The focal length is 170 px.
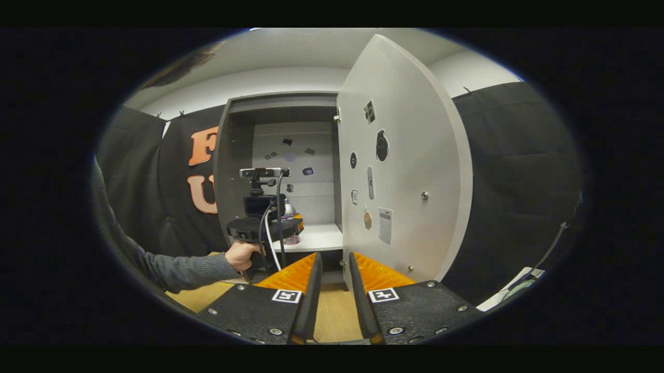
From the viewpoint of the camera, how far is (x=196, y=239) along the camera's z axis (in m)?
0.70

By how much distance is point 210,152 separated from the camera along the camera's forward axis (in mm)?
766

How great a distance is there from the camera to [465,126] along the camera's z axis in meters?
0.64

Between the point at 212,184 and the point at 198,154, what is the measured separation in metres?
0.24

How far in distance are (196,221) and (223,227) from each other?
509 mm

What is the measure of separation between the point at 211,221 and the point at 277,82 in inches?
51.80

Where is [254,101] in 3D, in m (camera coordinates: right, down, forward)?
(-0.266, -0.344, 0.441)

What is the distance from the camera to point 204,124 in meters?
0.73

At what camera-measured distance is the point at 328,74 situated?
1187 mm

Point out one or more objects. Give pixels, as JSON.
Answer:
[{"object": "grey sleeve", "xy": [171, 267]}, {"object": "wooden worktop", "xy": [337, 315]}]

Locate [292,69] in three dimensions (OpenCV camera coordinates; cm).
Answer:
(-37.2, -126.3, 108.5)

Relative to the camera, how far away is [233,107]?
429 mm

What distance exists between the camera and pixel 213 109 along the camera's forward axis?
72.9cm

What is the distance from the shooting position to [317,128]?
30.61 inches
